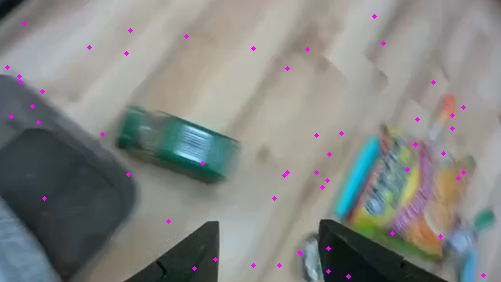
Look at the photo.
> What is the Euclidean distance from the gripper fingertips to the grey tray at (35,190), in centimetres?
25.6 cm
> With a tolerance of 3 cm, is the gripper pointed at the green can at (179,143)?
no
